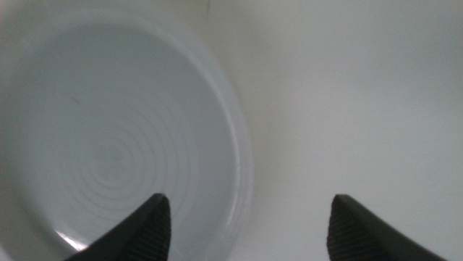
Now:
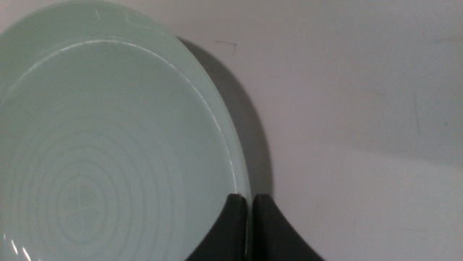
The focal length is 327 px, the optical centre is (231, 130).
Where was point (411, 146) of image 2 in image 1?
[367, 141]
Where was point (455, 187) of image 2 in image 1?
[396, 176]
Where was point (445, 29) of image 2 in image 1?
[409, 36]
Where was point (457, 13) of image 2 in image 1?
[422, 21]
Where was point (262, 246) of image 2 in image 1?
on the gripper
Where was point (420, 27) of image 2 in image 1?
[388, 32]
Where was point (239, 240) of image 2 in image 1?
on the gripper
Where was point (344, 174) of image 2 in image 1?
[310, 162]
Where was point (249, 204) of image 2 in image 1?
on the gripper
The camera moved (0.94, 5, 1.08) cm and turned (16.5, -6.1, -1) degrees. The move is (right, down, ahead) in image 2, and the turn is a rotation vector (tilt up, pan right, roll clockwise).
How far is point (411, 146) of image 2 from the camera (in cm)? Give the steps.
In image 1: (367, 141)
Lens distortion: small
Without the rotation = (367, 141) rotated by (-16.5, 6.1, 1) degrees = (418, 245)
Parallax in y = 245 − 146 = 99 px
Pixels from centre = 245 − 130 = 115 px
Depth = (focal length × move down − pixels from centre × move ahead) ÷ parallax = (327 × 5 − 115 × 1.08) ÷ 99 = (1635 − 124.2) ÷ 99 = 1510.8 ÷ 99 = 15.3 cm
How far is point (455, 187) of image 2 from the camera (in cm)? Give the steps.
In image 1: (396, 176)
Lens distortion: small
Without the rotation = (396, 176) rotated by (-16.5, 6.1, 1) degrees = (459, 290)
Parallax in y = 290 − 187 = 103 px
Pixels from centre = 290 − 130 = 160 px
Depth = (focal length × move down − pixels from centre × move ahead) ÷ parallax = (327 × 5 − 160 × 1.08) ÷ 103 = (1635 − 172.8) ÷ 103 = 1462.2 ÷ 103 = 14.2 cm
